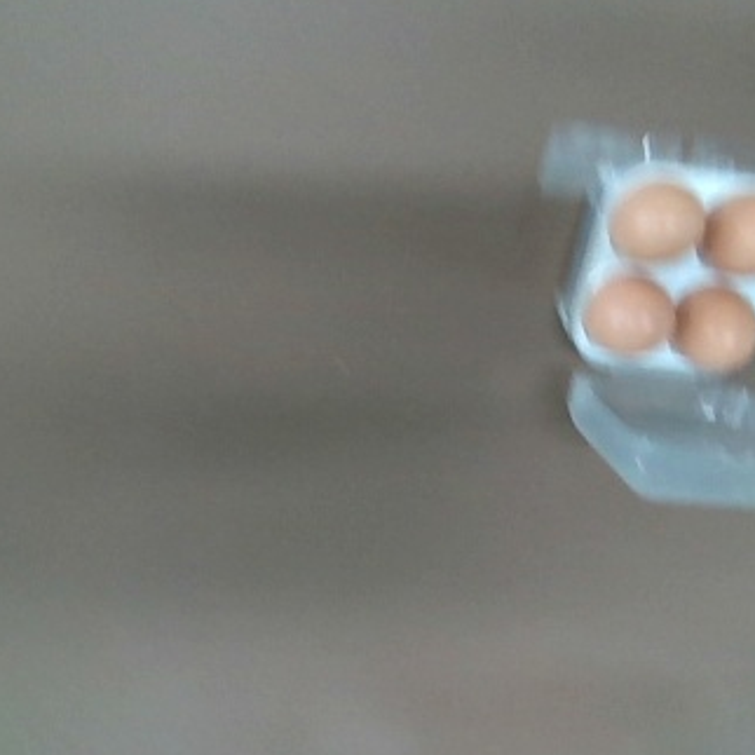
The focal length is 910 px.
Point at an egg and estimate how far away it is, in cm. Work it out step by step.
Pixel: (716, 334)
Edges: (717, 287), (717, 371)
Size in pixels = 371 - 287 = 84 px
Actual size: about 4.3 cm
Depth = focal length * actual size / size in pixels = 910 * 4.3 / 84 = 46.6 cm
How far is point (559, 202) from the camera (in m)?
0.454
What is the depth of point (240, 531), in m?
0.536
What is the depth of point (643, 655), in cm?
62.9
